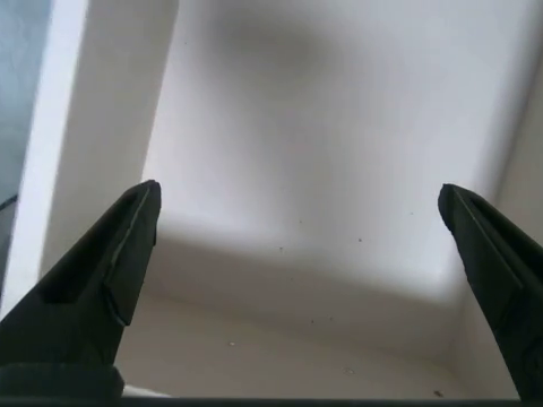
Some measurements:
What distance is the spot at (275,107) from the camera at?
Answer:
The depth is 33.8 centimeters.
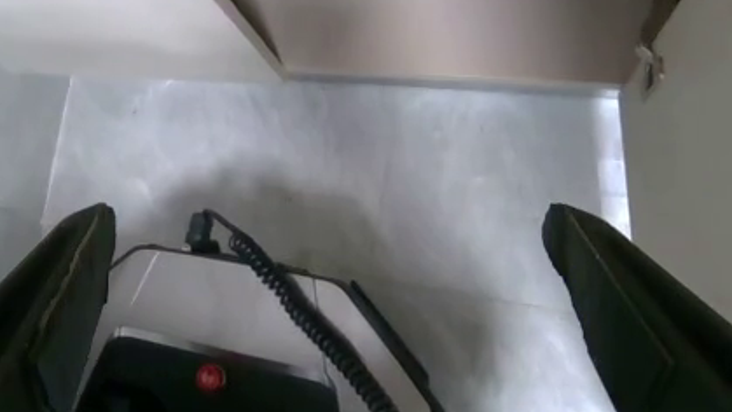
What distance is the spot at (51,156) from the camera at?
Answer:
The depth is 92.3 centimeters.
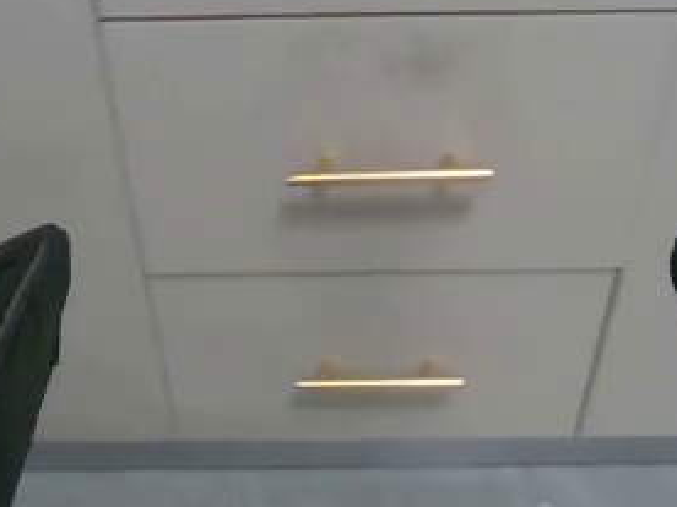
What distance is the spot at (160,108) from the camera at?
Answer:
The depth is 58.8 centimeters.
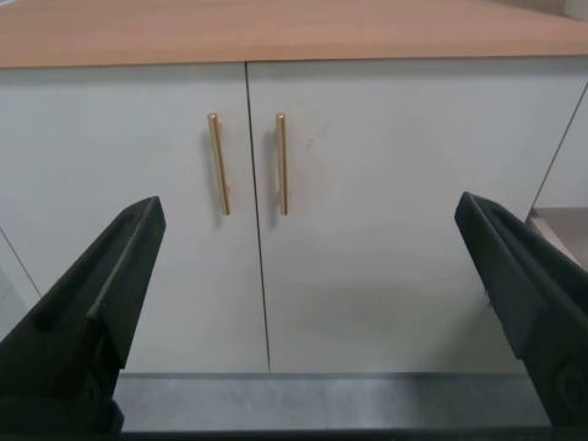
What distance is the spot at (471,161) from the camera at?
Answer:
The depth is 54.8 centimeters.
